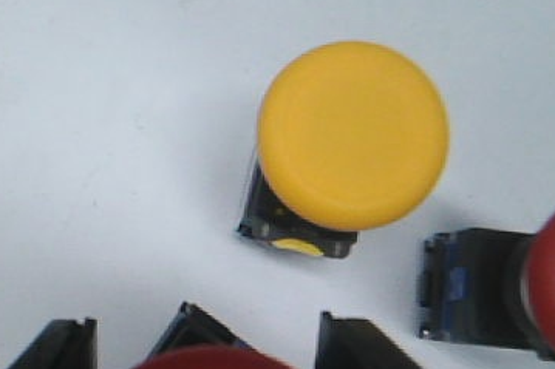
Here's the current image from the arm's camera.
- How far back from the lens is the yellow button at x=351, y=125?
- 15.0 centimetres
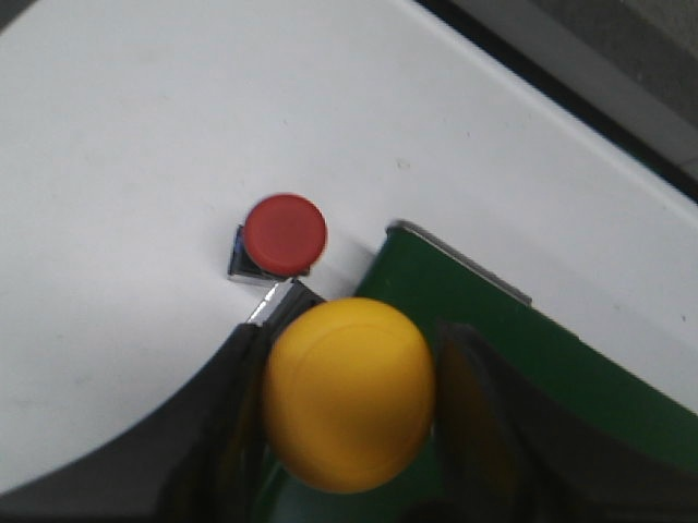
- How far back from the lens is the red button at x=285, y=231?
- 23.8 centimetres
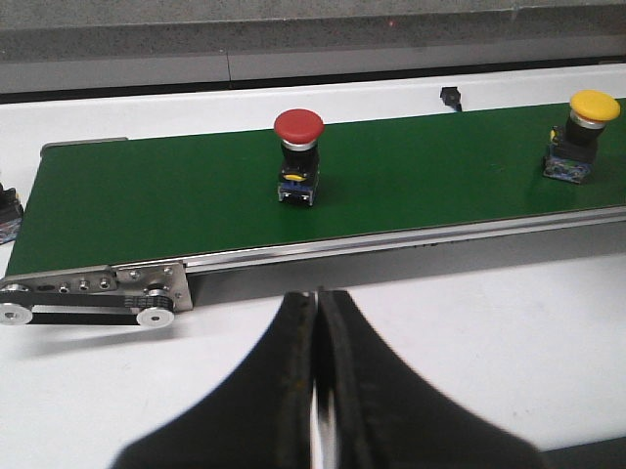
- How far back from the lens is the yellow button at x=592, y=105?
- 38.3 centimetres
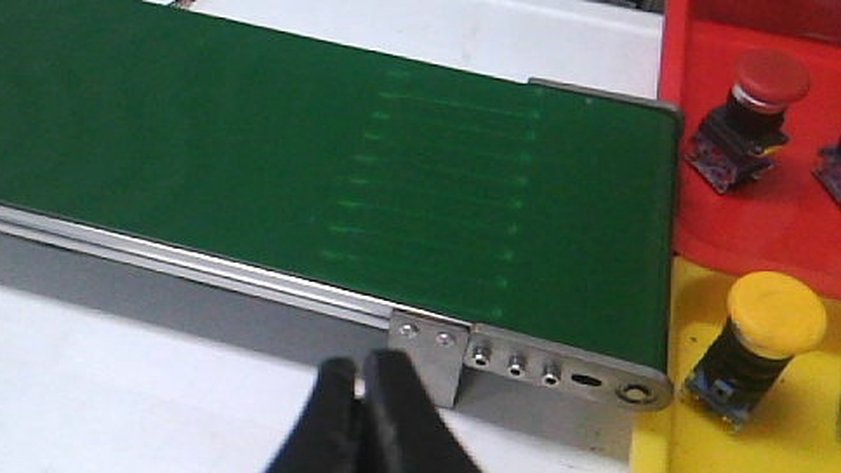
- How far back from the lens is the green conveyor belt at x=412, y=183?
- 39.1 centimetres
